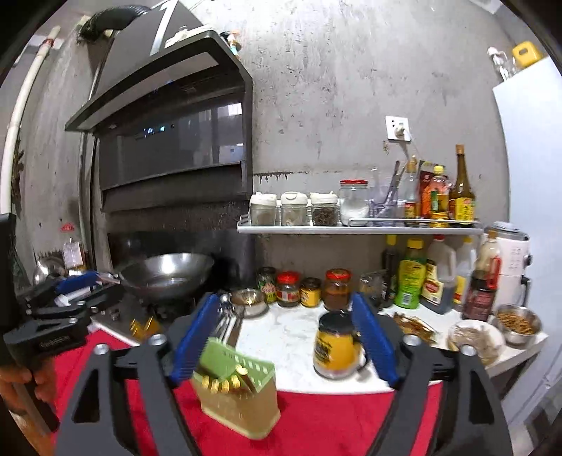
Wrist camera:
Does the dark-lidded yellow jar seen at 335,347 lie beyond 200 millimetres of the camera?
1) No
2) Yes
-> 2
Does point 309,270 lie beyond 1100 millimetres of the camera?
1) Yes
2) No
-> 2
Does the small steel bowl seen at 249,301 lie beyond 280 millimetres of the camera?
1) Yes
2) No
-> 1
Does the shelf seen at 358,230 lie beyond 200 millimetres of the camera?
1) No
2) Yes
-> 2
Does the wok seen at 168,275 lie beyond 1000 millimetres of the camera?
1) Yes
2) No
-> 2
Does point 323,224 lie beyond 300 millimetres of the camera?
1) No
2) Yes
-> 2
